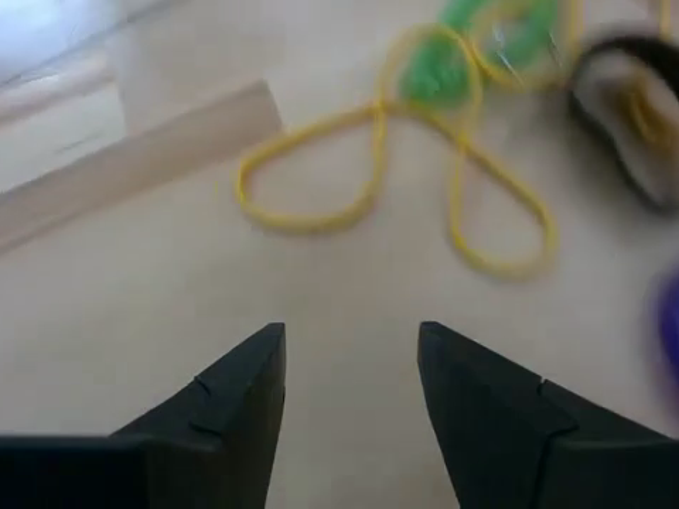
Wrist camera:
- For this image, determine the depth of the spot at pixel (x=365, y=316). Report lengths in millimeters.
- 142 millimeters
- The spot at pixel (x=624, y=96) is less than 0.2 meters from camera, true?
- Yes
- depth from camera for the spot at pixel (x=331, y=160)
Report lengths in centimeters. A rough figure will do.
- 15 centimeters
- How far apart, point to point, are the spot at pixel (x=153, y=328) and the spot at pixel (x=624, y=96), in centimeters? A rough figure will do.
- 16 centimeters
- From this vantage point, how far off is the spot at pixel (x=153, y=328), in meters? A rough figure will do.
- 0.15 meters
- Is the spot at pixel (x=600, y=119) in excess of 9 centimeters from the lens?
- Yes
